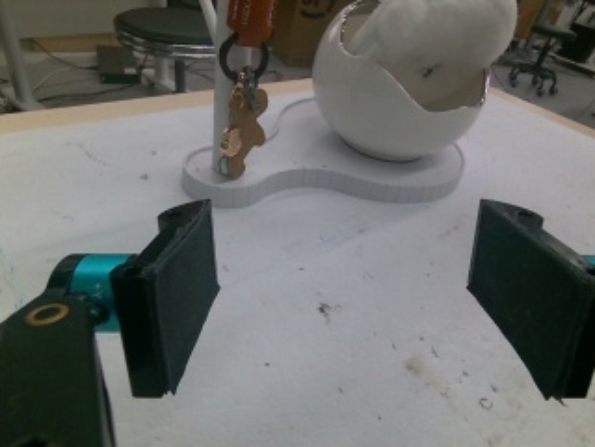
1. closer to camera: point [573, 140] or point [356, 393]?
point [356, 393]
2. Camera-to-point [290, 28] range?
257.7 cm
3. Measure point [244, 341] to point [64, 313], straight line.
12.6 cm
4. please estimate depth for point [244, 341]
18.8 cm
